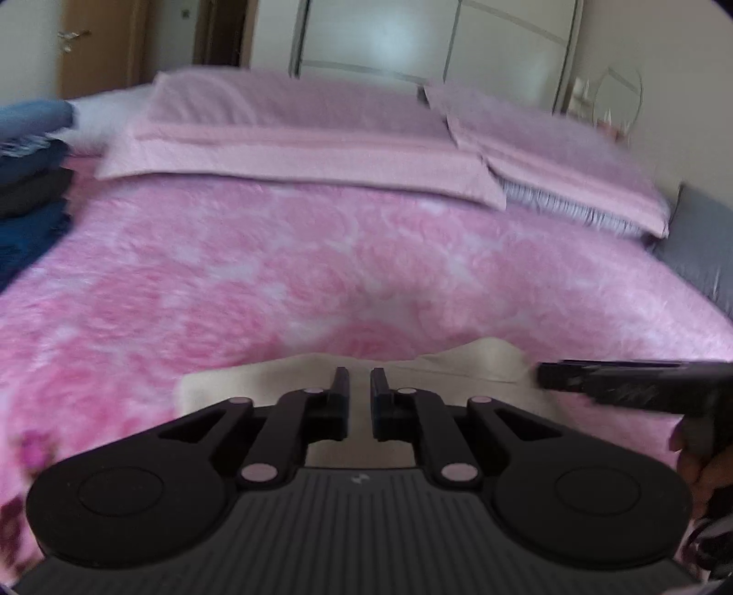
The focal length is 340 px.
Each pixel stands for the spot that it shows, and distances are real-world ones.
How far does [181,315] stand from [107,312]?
0.073 m

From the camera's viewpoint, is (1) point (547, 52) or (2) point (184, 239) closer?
(2) point (184, 239)

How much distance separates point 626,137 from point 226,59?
2574 millimetres

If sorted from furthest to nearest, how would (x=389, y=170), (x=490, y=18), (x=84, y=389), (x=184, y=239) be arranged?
(x=490, y=18), (x=389, y=170), (x=184, y=239), (x=84, y=389)

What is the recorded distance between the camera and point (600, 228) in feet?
2.349

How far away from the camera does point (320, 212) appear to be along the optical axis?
1.530 feet

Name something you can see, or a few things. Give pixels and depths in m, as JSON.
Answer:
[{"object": "bed", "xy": [320, 284], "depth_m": 0.334}]

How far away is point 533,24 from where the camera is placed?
1406 millimetres

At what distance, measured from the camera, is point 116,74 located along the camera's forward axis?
3.529 feet

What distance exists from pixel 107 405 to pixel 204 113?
18.67 inches

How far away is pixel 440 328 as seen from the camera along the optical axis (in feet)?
1.027

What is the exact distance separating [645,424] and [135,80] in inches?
86.98

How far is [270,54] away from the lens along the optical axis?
4.701 ft

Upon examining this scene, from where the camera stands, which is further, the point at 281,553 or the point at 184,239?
the point at 184,239

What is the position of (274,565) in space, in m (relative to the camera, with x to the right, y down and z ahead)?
(-0.013, 0.040, 0.038)

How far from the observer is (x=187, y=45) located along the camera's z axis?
167.6 cm

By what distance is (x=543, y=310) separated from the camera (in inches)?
14.62

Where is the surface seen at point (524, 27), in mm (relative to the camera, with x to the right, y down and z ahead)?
(979, -1635, 1425)
